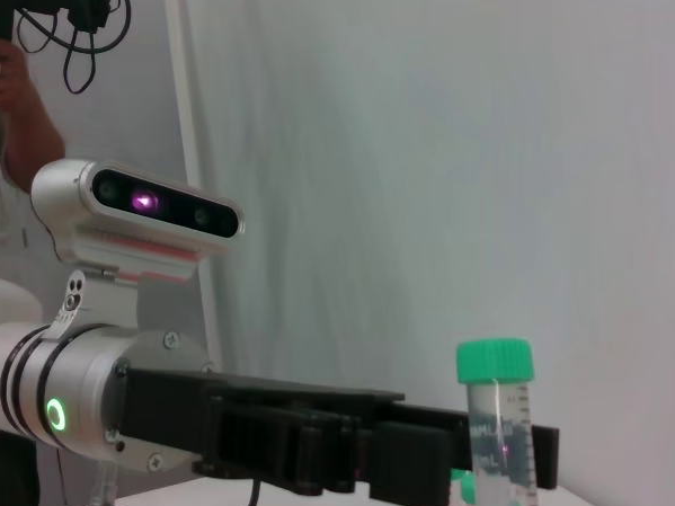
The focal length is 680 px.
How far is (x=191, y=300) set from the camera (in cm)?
161.6

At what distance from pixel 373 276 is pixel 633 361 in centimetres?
42.7

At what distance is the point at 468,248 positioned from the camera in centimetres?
72.9

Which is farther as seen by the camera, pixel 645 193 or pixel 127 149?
pixel 127 149

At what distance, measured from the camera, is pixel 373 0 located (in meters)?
0.851

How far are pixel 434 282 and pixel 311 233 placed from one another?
1.145 ft

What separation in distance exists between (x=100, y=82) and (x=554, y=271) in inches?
46.98

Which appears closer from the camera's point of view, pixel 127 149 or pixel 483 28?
pixel 483 28

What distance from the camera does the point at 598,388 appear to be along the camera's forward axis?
0.587 metres

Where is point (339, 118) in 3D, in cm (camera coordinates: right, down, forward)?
(0.3, -19.0, 96.7)

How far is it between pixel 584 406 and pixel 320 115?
592 mm

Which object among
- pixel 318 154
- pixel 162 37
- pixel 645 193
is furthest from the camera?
pixel 162 37

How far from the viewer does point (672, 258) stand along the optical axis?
0.504m

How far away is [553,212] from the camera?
60.8 centimetres

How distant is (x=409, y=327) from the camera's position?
0.859 metres

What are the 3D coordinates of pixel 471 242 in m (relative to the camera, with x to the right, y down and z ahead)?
(0.142, -0.011, 0.723)

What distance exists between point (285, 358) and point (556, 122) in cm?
79.9

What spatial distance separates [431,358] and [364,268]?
18.2cm

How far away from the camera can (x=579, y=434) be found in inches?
24.16

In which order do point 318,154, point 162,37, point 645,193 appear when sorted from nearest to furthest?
point 645,193, point 318,154, point 162,37

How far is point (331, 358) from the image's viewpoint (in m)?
1.081

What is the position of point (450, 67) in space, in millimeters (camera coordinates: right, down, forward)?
(119, -197, 725)

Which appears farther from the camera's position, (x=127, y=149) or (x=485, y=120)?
(x=127, y=149)
